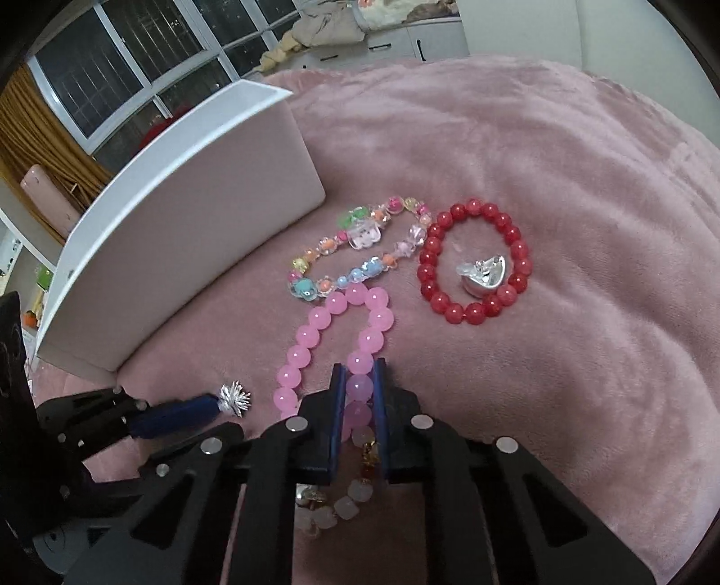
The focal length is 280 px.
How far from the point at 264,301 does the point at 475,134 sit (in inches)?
7.32

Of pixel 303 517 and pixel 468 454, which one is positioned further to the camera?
pixel 303 517

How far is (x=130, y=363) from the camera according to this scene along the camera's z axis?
0.188 meters

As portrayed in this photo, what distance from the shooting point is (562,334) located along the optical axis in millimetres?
95

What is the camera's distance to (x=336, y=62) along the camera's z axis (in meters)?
1.151

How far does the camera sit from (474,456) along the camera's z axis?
0.067 meters

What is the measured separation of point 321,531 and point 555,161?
9.10 inches

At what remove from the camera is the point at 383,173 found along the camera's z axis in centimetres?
18.3

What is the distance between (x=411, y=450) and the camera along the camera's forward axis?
7.0 centimetres

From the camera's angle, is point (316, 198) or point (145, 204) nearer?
point (145, 204)

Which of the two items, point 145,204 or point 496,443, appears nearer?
point 496,443

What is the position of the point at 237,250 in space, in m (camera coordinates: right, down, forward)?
(-0.093, -0.037, 0.192)

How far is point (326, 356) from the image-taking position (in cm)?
13.3

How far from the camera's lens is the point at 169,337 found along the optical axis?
183mm

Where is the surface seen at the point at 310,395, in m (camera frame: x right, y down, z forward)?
(-0.019, 0.036, 0.097)

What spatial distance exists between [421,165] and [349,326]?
0.392 feet

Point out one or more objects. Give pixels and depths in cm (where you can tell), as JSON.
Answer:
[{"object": "pink bed blanket", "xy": [562, 189], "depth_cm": 11.5}, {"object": "pink bead bracelet", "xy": [311, 342]}]

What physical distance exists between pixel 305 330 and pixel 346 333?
0.024m
